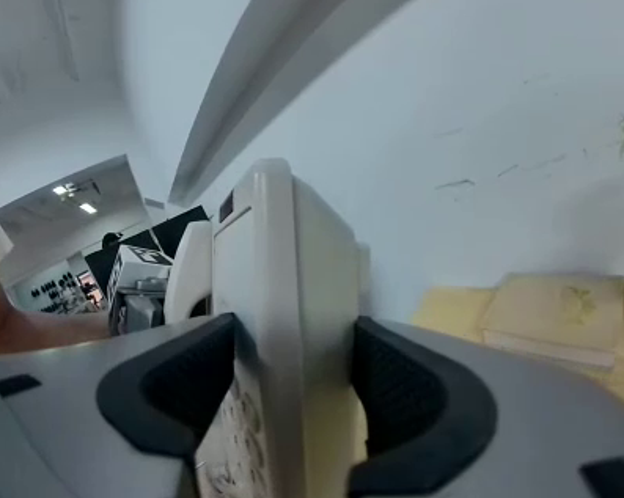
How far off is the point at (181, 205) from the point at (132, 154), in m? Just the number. 0.84
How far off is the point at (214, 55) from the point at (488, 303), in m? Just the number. 0.87
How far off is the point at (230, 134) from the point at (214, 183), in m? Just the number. 0.52
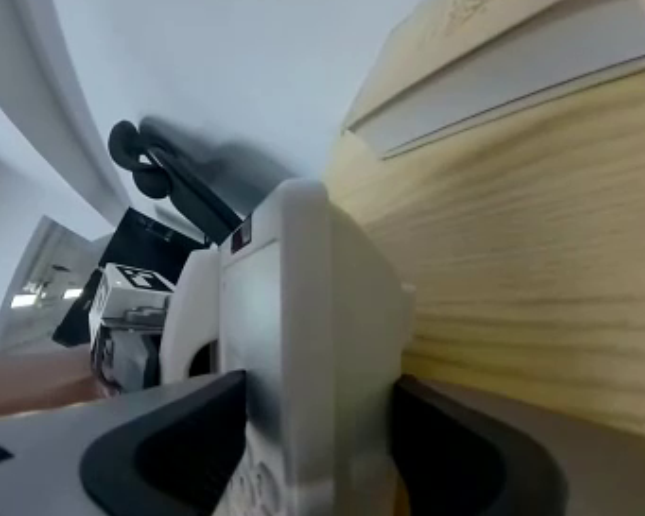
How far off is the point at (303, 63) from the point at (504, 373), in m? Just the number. 0.41
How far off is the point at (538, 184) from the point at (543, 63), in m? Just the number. 0.06
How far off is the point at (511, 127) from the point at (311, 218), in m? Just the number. 0.13
